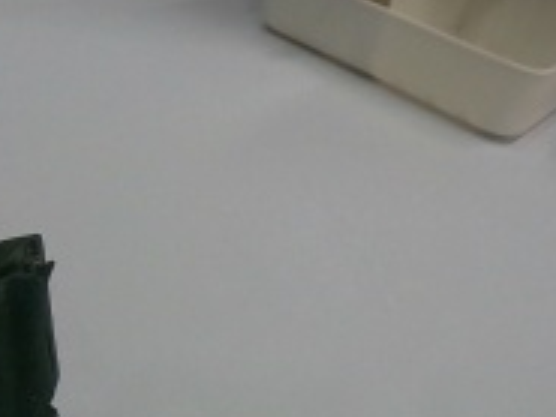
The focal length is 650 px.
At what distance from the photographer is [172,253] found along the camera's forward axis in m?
0.263

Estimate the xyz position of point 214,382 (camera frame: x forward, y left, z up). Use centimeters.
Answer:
(21.3, 2.1, -5.8)

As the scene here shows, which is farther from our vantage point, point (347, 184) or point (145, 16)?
point (145, 16)

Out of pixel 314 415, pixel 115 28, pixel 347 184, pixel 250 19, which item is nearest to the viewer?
pixel 314 415

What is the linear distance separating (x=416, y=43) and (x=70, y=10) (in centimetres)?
23.1

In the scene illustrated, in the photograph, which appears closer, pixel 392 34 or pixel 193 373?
pixel 193 373

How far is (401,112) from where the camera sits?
421 mm

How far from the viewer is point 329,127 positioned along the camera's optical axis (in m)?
0.382

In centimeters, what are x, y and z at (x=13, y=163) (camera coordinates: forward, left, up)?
(29.3, 11.6, 2.0)

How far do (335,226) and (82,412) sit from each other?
0.146m

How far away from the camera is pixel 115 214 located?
0.276 m

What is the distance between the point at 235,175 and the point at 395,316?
0.109 metres

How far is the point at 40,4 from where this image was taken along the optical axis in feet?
1.474

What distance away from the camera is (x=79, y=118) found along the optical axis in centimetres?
33.5

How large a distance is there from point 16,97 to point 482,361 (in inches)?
10.22

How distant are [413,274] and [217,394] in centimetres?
11.2

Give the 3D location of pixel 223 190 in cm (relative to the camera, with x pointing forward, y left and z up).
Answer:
(30.8, 2.5, 0.8)

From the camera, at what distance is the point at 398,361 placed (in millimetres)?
237

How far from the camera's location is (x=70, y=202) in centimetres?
27.8

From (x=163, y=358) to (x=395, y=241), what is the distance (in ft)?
0.421

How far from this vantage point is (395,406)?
0.717ft

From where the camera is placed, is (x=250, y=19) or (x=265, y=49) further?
(x=250, y=19)

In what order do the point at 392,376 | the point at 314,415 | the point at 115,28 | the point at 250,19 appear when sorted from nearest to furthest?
the point at 314,415
the point at 392,376
the point at 115,28
the point at 250,19
